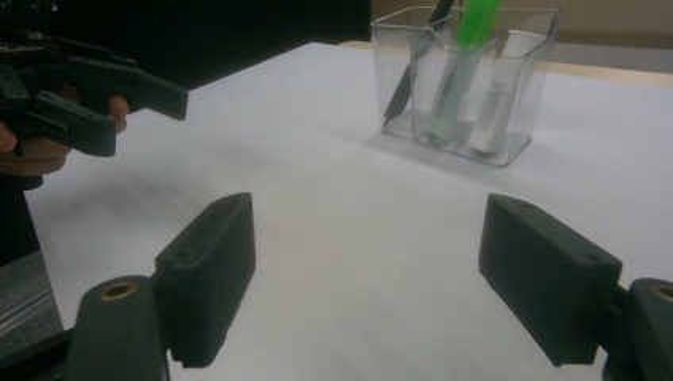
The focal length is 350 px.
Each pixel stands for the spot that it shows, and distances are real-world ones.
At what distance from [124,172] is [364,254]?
0.278 m

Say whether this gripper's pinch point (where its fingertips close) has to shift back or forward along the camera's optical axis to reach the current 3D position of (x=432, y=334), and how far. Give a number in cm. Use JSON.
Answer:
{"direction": "forward", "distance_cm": 6.1}

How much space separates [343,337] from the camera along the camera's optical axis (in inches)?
7.06

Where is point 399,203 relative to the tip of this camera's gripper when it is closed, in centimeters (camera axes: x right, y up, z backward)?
(3.8, -0.4, -14.4)

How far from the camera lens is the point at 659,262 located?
0.187 m

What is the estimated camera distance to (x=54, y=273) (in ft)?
0.818

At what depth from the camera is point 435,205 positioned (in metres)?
0.250

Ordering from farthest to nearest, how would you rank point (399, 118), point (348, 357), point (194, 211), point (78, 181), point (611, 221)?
point (78, 181) > point (399, 118) > point (194, 211) > point (611, 221) > point (348, 357)

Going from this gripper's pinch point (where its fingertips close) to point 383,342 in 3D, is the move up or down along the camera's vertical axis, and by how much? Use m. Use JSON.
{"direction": "down", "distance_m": 0.070}

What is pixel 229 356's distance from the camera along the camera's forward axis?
17.9 cm

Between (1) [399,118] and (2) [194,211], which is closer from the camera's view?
(2) [194,211]

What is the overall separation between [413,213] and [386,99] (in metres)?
0.124

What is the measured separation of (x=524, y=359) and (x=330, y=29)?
1511 millimetres

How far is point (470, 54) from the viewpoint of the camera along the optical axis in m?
0.240

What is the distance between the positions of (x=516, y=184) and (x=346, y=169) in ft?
0.441

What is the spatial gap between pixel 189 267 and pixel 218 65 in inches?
52.04

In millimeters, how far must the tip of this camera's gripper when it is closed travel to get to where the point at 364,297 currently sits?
101

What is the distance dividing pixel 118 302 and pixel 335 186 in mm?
232

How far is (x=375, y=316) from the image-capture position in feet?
0.610

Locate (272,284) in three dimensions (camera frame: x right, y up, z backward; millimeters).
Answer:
(-39, -58, -213)

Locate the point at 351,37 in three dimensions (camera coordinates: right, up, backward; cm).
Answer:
(6.8, 66.7, -149.9)

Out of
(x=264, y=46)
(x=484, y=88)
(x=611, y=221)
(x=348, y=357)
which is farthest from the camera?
(x=264, y=46)

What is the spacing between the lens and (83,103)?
25.3cm

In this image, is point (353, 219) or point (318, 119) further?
point (318, 119)

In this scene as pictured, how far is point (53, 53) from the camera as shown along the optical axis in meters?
0.235

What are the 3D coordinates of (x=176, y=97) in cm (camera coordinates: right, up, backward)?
(-12.2, 7.1, -26.4)

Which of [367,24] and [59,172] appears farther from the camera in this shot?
[367,24]
